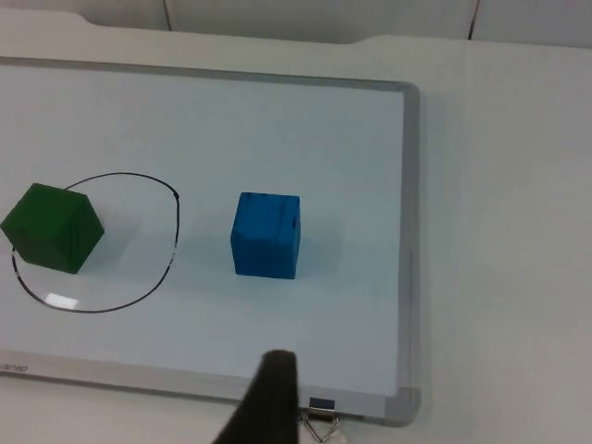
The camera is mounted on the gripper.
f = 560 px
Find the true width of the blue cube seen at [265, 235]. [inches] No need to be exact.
2 in
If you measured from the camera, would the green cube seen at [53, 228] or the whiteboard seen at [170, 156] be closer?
the green cube
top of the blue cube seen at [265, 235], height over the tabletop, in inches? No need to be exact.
2 in
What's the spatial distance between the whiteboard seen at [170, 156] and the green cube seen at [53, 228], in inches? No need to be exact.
6 in
